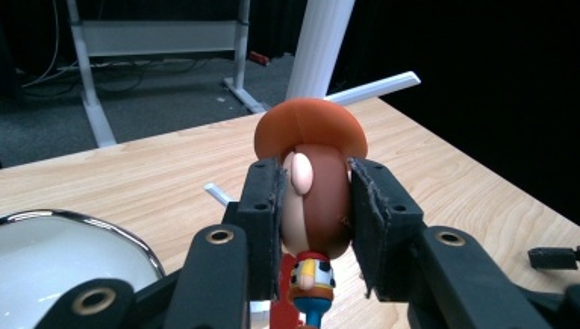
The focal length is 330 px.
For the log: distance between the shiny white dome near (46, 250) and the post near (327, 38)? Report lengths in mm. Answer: 214
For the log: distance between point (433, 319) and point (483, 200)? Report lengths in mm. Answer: 458
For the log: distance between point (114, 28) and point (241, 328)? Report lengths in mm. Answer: 1658
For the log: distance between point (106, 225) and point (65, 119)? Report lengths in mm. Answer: 1557
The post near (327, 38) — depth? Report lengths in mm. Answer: 148
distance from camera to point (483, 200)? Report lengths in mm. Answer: 458
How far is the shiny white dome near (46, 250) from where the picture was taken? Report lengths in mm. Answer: 206
